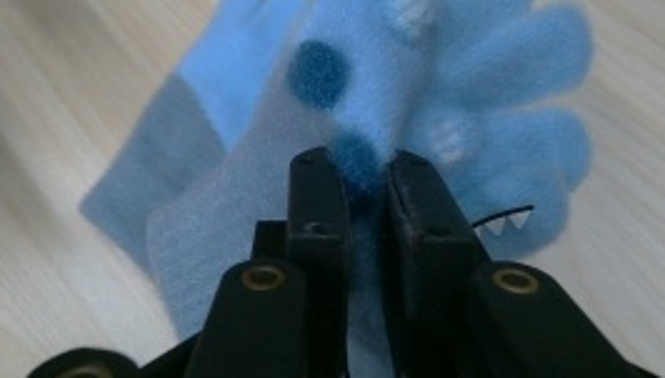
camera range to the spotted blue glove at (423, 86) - 9.8cm
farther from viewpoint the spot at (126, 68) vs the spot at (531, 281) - The spot at (126, 68)
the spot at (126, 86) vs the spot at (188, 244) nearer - The spot at (188, 244)
